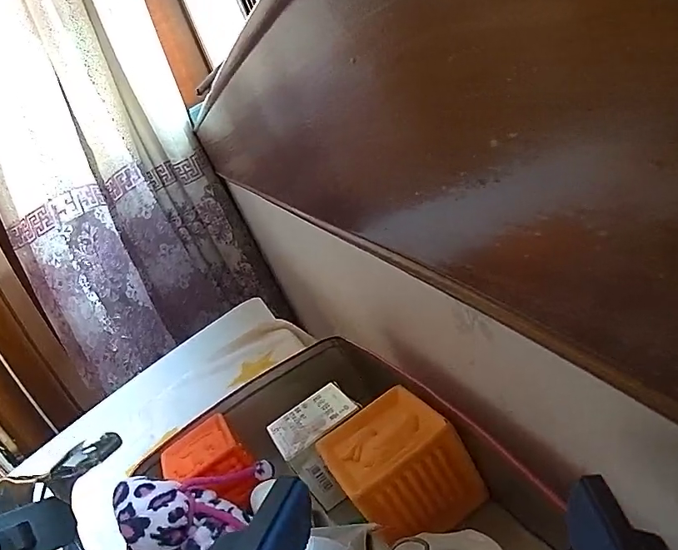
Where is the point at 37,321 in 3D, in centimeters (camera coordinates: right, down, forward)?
(-123.1, 13.3, 180.1)

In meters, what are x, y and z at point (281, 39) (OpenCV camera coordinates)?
(-0.025, -0.089, 0.179)

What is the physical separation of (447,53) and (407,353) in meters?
0.218

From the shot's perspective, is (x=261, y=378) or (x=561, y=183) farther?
(x=261, y=378)

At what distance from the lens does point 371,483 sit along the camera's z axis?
0.644 feet

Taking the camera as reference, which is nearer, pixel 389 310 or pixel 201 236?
pixel 389 310

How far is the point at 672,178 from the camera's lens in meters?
0.054

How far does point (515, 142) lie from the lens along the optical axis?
3.32 inches

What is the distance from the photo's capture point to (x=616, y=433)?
11.4cm

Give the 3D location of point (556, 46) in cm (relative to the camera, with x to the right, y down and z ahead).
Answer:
(2.9, -3.3, 6.2)

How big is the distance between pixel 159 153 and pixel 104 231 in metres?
0.200

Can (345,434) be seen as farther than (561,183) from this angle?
Yes

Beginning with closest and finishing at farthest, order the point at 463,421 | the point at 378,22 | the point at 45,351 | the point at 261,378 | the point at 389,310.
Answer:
the point at 378,22, the point at 463,421, the point at 389,310, the point at 261,378, the point at 45,351

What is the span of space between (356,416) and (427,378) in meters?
0.052

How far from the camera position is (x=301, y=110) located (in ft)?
0.664

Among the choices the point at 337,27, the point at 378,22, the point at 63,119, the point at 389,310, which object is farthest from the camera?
the point at 63,119

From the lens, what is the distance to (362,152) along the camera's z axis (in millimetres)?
161

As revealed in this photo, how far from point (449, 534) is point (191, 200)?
0.943 m

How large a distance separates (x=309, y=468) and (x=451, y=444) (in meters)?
0.090

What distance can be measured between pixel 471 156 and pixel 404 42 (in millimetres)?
29

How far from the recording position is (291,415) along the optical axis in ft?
0.966

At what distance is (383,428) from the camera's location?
229 millimetres

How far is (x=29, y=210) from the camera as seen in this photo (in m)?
0.813
